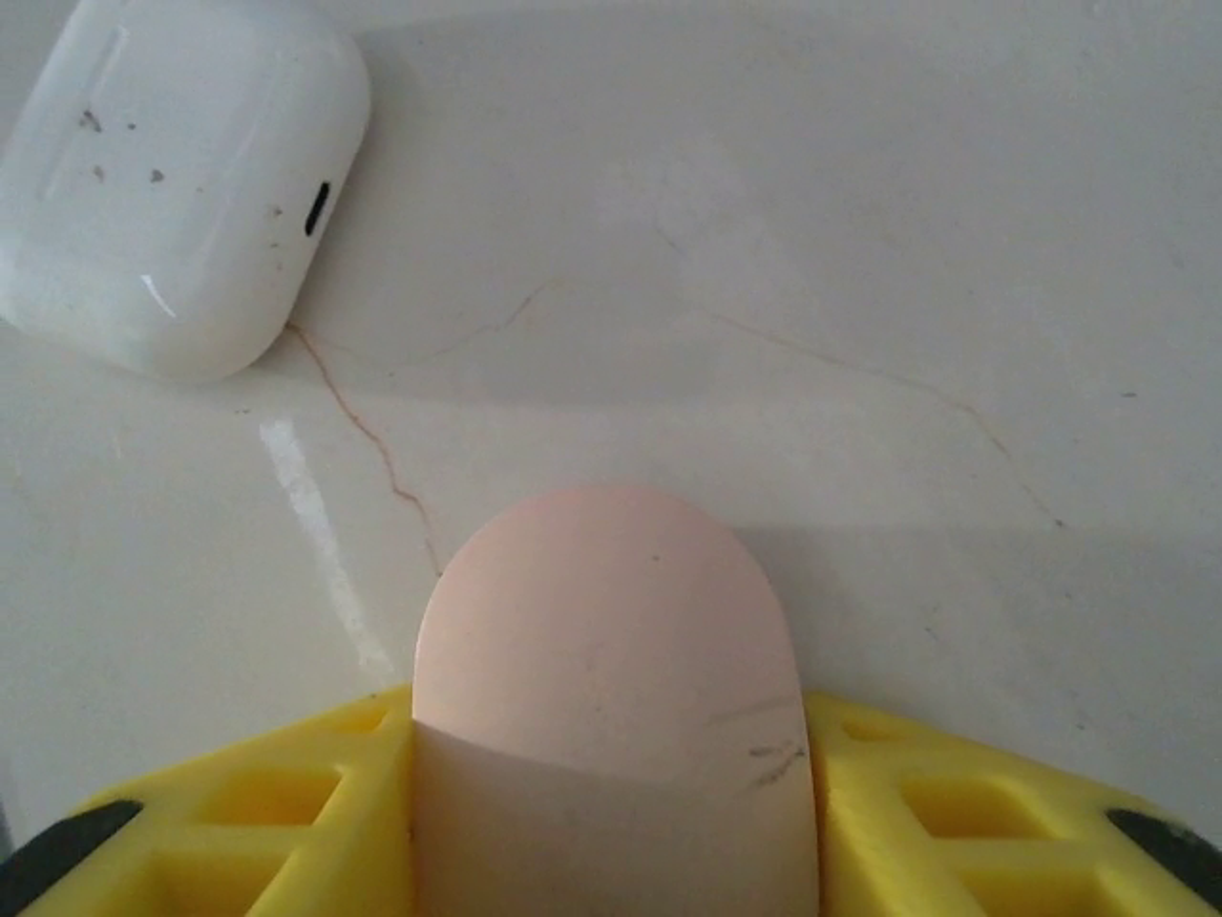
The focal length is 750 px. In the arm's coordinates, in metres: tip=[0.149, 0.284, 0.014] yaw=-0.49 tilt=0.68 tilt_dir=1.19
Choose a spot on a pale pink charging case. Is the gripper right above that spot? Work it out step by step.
Pale pink charging case: at (602, 688)
Going straight down, the gripper lands at: (618, 726)
Gap right in the image ≈ 0.001 m
Gap up in the image ≈ 0.006 m
Image right, in the arm's axes = (cos(yaw), sin(yaw)) = (cos(-0.49), sin(-0.49)) = (0.882, -0.471)
Image up, in the arm's axes = (-sin(yaw), cos(yaw)) = (0.471, 0.882)
Move = gap right · image right + gap up · image up = 0.001 · (0.882, -0.471) + 0.006 · (0.471, 0.882) = (0.004, 0.005) m
Goal = tip + move = (0.149, 0.284) + (0.004, 0.005) = (0.153, 0.289) m
Distance to move = √(0.004² + 0.005²) = 0.006 m
Lined up (within 0.02 m)? 0.006 < 0.02, so yes
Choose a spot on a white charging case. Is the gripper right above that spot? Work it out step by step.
White charging case: at (182, 182)
Going straight down, the gripper lands at: (618, 726)
Gap right in the image ≈ -0.058 m
Gap up in the image ≈ 0.070 m
Image right, in the arm's axes = (cos(yaw), sin(yaw)) = (cos(-0.49), sin(-0.49)) = (0.882, -0.471)
Image up, in the arm's axes = (-sin(yaw), cos(yaw)) = (0.471, 0.882)
Move = gap right · image right + gap up · image up = -0.058 · (0.882, -0.471) + 0.070 · (0.471, 0.882) = (-0.018, 0.089) m
Goal = tip + move = (0.149, 0.284) + (-0.018, 0.089) = (0.131, 0.373) m
Distance to move = √((-0.018)² + 0.089²) = 0.091 m
Lined up (within 0.02 m)? 0.091 ≥ 0.02, so no
